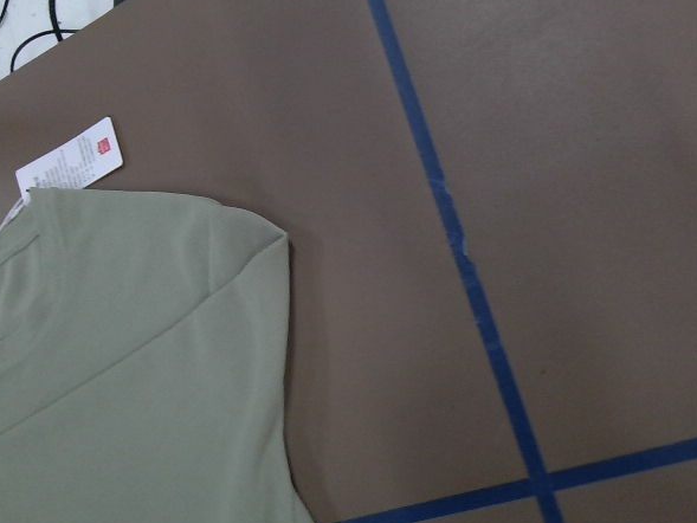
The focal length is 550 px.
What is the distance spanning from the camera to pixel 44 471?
41.0cm

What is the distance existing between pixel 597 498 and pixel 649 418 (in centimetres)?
5.1

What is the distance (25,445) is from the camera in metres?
0.42

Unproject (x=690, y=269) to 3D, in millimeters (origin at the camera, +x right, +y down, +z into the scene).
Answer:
(176, 4, 277)

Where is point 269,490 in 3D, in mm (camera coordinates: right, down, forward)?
(-48, 139, 335)

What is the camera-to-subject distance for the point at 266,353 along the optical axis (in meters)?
0.34

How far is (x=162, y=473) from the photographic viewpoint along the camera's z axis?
14.48 inches

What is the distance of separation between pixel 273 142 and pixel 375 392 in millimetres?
174

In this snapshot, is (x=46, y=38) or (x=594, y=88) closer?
(x=594, y=88)

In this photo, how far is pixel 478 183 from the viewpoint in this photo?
0.32m

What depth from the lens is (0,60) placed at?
0.60 metres

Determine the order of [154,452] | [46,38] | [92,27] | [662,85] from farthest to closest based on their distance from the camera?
[46,38], [92,27], [154,452], [662,85]

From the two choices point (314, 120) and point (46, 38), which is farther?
point (46, 38)

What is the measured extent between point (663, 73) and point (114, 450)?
41.5 cm

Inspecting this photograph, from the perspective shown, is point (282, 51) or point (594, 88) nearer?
point (594, 88)

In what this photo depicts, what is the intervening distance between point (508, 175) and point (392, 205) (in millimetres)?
70

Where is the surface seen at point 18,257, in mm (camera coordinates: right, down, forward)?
(-260, -3, 436)

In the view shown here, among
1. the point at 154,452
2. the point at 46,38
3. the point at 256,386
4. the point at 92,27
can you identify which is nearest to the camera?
the point at 256,386

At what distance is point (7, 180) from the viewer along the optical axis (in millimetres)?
444

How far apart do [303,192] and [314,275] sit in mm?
54

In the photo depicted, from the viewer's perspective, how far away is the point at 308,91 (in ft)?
1.17

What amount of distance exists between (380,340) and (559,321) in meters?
0.10

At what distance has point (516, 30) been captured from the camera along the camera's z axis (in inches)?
12.30
